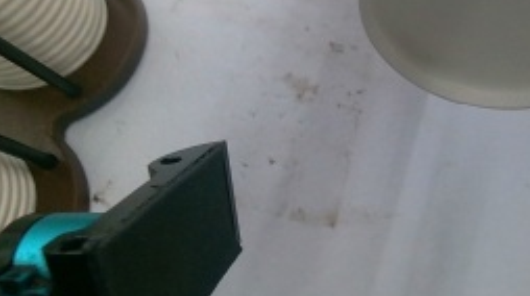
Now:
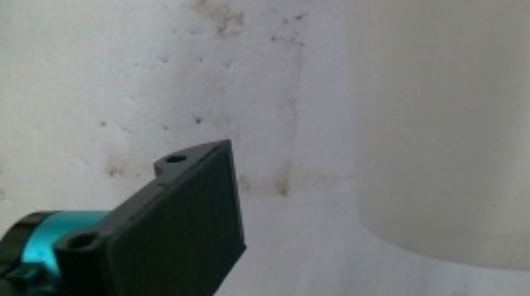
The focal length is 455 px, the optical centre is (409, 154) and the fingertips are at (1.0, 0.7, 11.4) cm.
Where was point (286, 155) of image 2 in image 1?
[338, 194]
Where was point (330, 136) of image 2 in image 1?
[375, 182]
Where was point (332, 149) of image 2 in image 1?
[376, 192]
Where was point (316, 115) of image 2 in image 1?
[365, 165]
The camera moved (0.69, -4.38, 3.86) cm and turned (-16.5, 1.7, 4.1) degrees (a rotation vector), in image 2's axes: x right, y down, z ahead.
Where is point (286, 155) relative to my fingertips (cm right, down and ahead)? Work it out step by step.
Same point in image 1: (338, 194)
Lens distortion: small
With the camera's turn undone = (338, 194) rotated by (16.5, -1.7, -4.1) degrees = (321, 67)
Shift in y = 67 − 155 = -88 px
Pixels from centre = 67 − 154 = -87 px
Depth = (focal length × move down − pixels from centre × move ahead) ÷ shift = (455 × (-4.38) − (-87) × 3.86) ÷ (-88) = (-1992.9 − (-335.82)) ÷ (-88) = -1657.08 ÷ (-88) = 18.8 cm
Right of the camera = (x − centre x) × depth ÷ focal length = (286 − 409) × 18.8 ÷ 455 = -5.1 cm
Down from the camera = (y − centre y) × depth ÷ focal length = (155 − 154) × 18.8 ÷ 455 = 0.0 cm
Offset = (right, down, depth) − fingertips = (-5.1, 0.0, 18.8) − (1.0, 0.7, 11.4) = (-6.1, -0.7, 7.4) cm
Between the fingers? no
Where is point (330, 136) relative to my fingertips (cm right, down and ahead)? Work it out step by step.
Same point in image 1: (375, 182)
Lens distortion: small
With the camera's turn undone = (375, 182) rotated by (16.5, -1.7, -4.1) degrees = (358, 52)
Shift in y = 52 − 136 = -84 px
Pixels from centre = 52 − 154 = -102 px
Depth = (focal length × move down − pixels from centre × move ahead) ÷ shift = (455 × (-4.38) − (-102) × 3.86) ÷ (-84) = (-1992.9 − (-393.72)) ÷ (-84) = -1599.18 ÷ (-84) = 19.0 cm
Right of the camera = (x − centre x) × depth ÷ focal length = (330 − 409) × 19.0 ÷ 455 = -3.3 cm
Down from the camera = (y − centre y) × depth ÷ focal length = (136 − 154) × 19.0 ÷ 455 = -0.8 cm
Offset = (right, down, depth) − fingertips = (-3.3, -0.8, 19.0) − (1.0, 0.7, 11.4) = (-4.3, -1.5, 7.6) cm
Between the fingers? no
